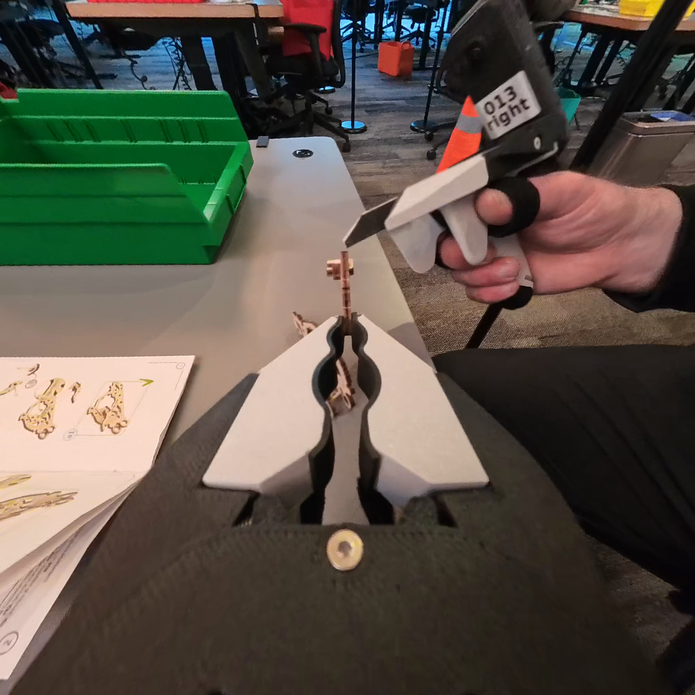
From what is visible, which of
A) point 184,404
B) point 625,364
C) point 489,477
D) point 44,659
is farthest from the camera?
point 625,364

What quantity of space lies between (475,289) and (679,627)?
3.319ft

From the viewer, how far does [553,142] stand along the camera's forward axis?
0.556 ft

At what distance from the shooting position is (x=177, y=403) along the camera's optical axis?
0.211 m

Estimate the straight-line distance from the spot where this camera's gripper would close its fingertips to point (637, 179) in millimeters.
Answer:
2667

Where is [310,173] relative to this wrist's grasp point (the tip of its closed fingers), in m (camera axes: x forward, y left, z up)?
(0.301, 0.057, 0.254)

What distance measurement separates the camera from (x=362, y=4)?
451.6 centimetres

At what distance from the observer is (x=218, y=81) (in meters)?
3.362

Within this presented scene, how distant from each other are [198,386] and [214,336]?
0.050 metres

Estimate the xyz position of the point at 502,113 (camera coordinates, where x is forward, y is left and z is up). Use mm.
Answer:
(218, -116, 175)

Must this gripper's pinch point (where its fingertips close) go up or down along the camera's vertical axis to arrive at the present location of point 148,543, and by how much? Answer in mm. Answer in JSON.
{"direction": "down", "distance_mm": 51}

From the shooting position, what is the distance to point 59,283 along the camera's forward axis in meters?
0.291

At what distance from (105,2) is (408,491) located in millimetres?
1856

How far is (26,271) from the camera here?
302mm

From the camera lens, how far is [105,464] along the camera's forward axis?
181 mm

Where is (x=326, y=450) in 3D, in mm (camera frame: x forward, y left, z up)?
(73, 5, -26)

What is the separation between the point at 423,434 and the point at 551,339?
1.326m

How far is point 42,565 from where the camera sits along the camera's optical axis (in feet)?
0.429

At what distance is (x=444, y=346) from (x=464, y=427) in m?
1.085

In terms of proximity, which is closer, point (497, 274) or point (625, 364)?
point (497, 274)

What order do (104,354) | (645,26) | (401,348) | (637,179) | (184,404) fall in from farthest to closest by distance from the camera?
(637,179)
(645,26)
(104,354)
(184,404)
(401,348)

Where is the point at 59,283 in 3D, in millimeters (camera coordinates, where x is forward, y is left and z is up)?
(291, 288, 64)

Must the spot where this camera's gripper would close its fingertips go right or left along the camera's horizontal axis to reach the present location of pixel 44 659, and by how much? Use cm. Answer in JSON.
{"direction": "left", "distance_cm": 4.3}

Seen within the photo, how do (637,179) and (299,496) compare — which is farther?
(637,179)

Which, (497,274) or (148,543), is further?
(497,274)

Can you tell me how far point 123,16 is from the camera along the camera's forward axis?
105.7 centimetres

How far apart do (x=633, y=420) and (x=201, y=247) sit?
44.9cm
